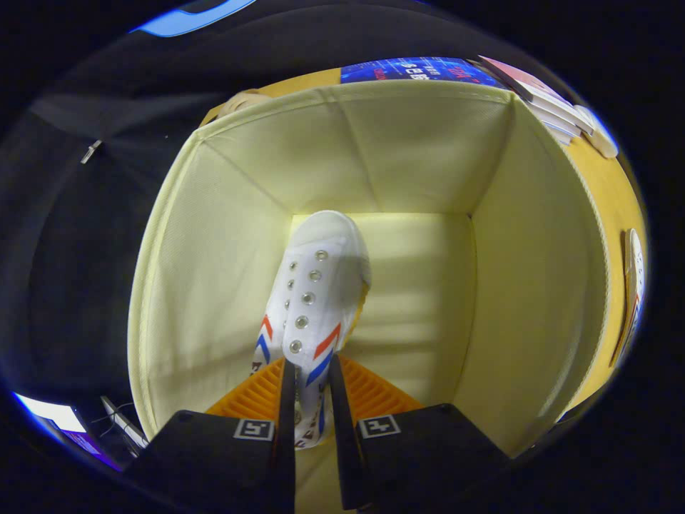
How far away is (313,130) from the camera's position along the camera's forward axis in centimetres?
11.5

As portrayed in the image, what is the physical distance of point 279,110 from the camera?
98 millimetres

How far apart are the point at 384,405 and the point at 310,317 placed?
69 millimetres

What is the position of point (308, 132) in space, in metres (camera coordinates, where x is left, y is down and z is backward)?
(0.017, -0.083, -0.117)

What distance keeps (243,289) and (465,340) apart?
0.211 metres

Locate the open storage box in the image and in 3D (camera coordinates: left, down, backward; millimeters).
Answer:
(192, 235), at (92, -16, -123)

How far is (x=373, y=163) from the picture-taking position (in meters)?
0.148

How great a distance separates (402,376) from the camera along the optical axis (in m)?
0.199

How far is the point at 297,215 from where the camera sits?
24.7 cm

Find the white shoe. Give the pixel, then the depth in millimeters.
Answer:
(316,300), 130 millimeters

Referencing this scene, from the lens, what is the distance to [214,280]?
0.478ft

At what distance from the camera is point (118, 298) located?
19.23 inches

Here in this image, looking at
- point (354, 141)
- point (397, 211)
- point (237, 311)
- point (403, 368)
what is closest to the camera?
point (354, 141)

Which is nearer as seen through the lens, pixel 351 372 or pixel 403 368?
pixel 351 372

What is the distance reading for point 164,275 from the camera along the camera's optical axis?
104 mm

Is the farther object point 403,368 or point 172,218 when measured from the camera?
point 403,368

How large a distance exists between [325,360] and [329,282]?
5.2cm

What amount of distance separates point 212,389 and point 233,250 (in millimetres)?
130

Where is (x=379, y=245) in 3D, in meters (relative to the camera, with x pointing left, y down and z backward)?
(-0.038, -0.014, -0.239)
